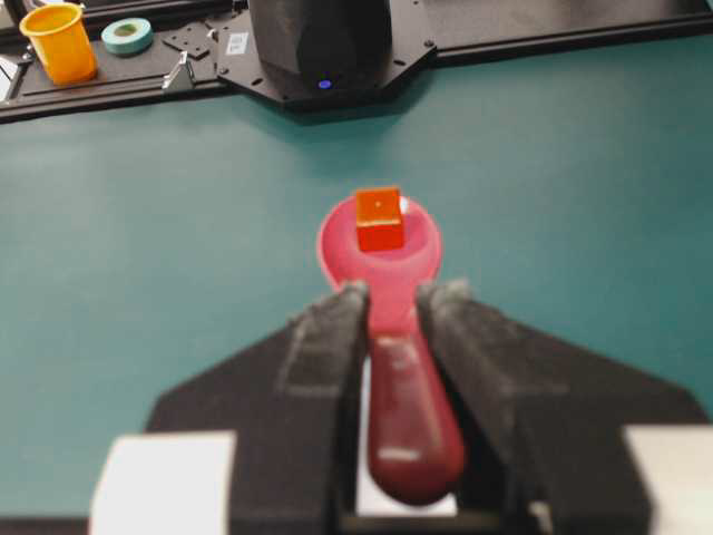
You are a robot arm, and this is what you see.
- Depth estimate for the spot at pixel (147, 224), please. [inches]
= 22.2
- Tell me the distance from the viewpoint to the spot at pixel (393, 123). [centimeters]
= 62.6
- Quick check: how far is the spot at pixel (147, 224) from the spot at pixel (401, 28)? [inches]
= 12.3
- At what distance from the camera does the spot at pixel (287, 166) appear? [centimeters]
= 59.8
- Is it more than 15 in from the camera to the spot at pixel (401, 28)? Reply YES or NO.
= YES
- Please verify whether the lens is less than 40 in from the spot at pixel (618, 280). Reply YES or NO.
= YES
